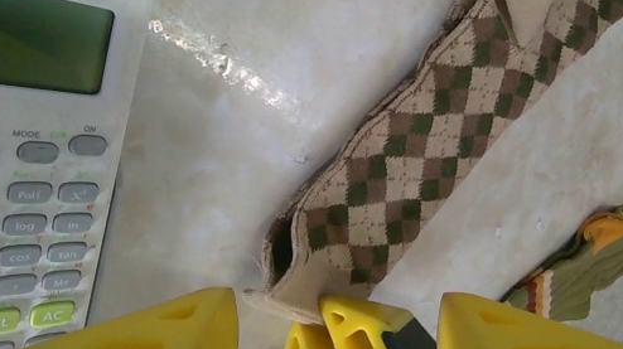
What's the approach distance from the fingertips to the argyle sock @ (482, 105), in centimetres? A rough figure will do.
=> 15 centimeters.
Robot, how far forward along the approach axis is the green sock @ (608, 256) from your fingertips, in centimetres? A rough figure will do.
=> 27 centimeters.
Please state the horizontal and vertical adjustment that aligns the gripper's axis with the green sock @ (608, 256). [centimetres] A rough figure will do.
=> Right 24 centimeters, down 21 centimeters.
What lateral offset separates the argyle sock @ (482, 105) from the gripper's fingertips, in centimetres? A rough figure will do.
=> Right 7 centimeters.
